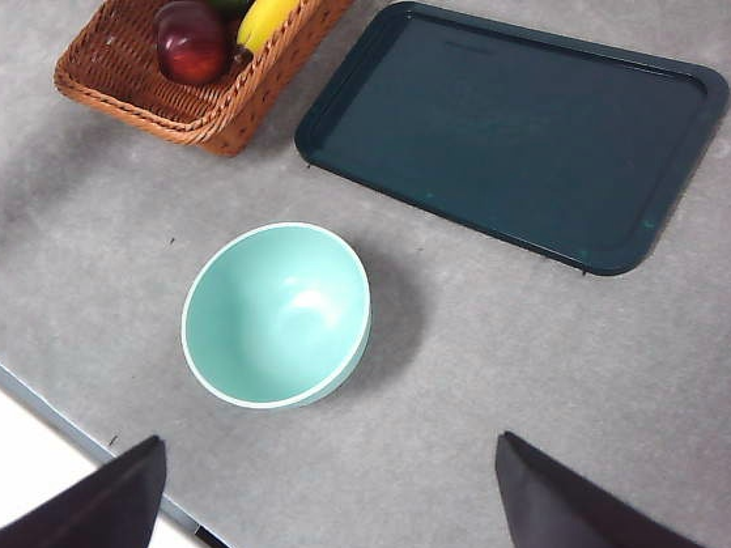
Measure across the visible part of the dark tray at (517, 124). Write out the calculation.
Real size ≈ 26.8 cm
Edge pixels: (348, 54), (686, 185)
Size in the image = √((686 - 348)² + (185 - 54)²) = 362 px
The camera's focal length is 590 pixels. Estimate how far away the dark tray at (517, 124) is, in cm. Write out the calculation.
Depth = focal length × real size / size in the image = 590 × 26.8 / 362 = 43.7 cm
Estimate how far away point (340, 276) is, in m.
0.370
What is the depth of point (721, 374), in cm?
31.7
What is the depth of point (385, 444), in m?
0.354
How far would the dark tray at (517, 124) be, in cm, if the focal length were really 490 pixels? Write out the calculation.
Depth = focal length × real size / size in the image = 490 × 26.8 / 362 = 36.3 cm
